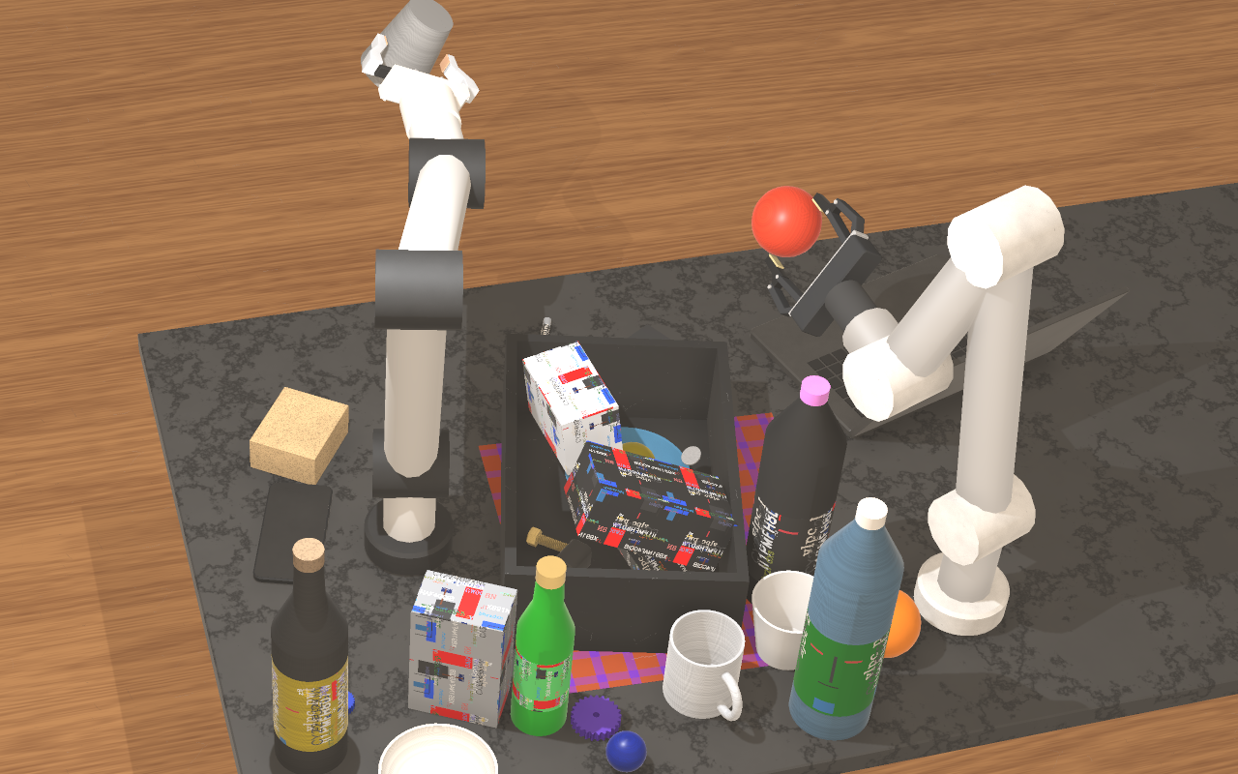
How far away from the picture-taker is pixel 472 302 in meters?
3.034

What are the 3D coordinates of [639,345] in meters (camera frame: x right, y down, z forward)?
(0.024, -0.048, 2.820)

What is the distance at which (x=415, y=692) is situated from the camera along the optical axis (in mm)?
2531

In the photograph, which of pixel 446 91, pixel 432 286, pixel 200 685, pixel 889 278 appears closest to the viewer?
pixel 432 286

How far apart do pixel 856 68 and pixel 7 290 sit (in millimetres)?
1733

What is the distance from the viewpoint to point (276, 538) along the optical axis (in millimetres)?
2704

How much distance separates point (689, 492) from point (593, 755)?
0.310 metres

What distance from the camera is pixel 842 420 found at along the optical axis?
9.554 ft

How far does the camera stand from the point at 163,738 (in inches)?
136.17

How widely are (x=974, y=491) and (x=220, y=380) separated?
3.035 feet

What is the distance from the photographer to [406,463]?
8.435 ft

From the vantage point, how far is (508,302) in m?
3.040

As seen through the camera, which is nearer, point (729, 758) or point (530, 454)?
point (729, 758)

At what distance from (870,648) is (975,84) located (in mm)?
2526

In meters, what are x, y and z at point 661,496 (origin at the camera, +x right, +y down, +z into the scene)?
(0.045, 0.119, 2.601)

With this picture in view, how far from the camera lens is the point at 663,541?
2.611 metres

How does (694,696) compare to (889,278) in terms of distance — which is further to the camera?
(889,278)
